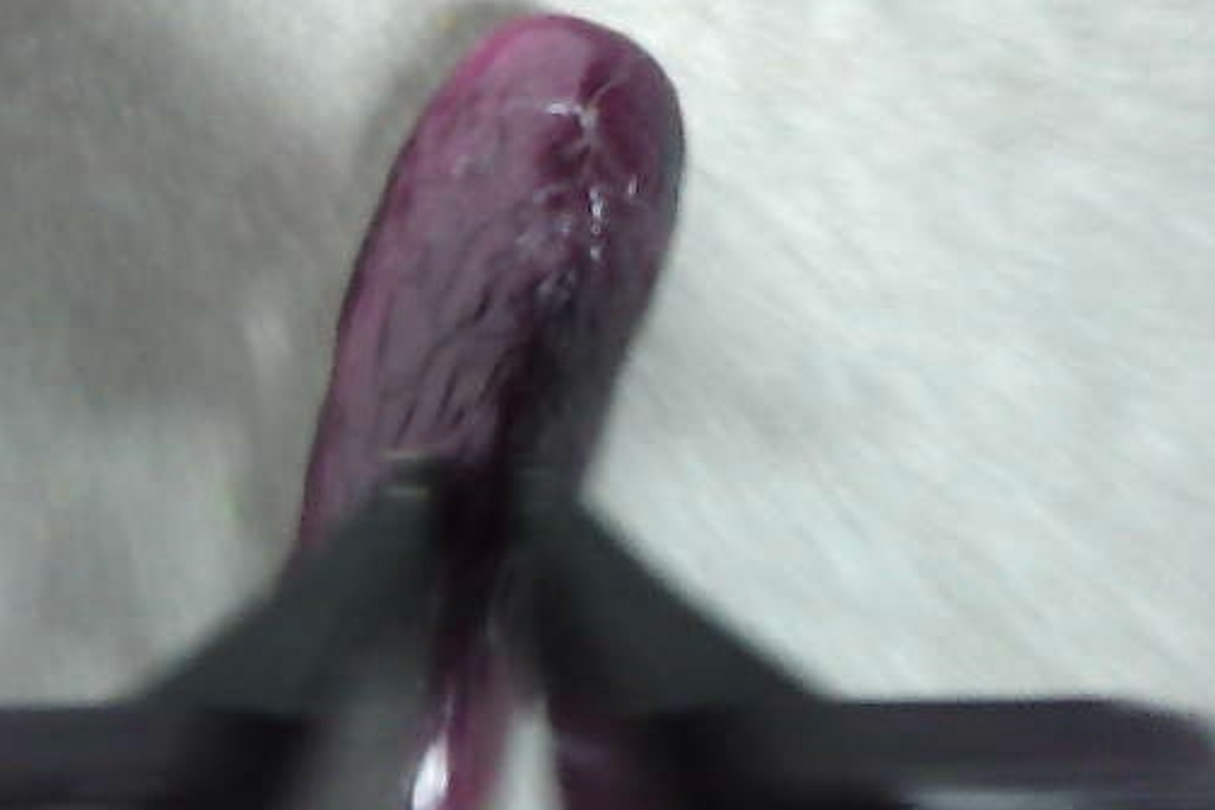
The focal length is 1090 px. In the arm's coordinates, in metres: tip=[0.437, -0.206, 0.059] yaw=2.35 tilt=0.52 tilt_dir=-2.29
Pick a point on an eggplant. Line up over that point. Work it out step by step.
Eggplant: pixel (505, 295)
Going straight down, the gripper lands at: (473, 492)
Error right in the image ≈ 0.005 m
Error up in the image ≈ 0.025 m
Image right, in the arm's axes = (cos(yaw), sin(yaw)) = (cos(2.35), sin(2.35)) = (-0.703, 0.711)
Image up, in the arm's axes = (-sin(yaw), cos(yaw)) = (-0.711, -0.703)
Move = error right × image right + error up × image up = 0.005 × (-0.703, 0.711) + 0.025 × (-0.711, -0.703) = (-0.021, -0.014) m
New position = tip + move = (0.437, -0.206) + (-0.021, -0.014) = (0.416, -0.220) m
Distance to move = √((-0.021)² + (-0.014)²) = 0.025 m
Lined up before the move (within 0.02 m)? 0.025 ≥ 0.02, so no
